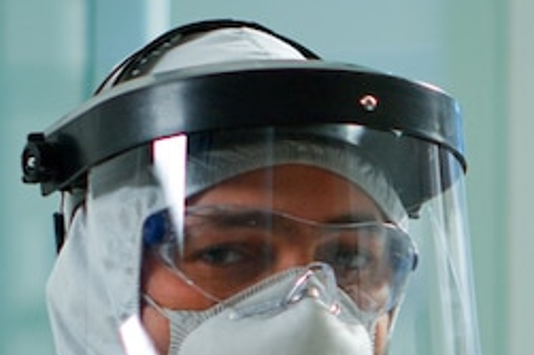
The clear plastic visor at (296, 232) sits 5.4 feet from the camera.
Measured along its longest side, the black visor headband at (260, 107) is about 0.8 feet.
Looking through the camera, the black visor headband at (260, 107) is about 5.3 feet away.
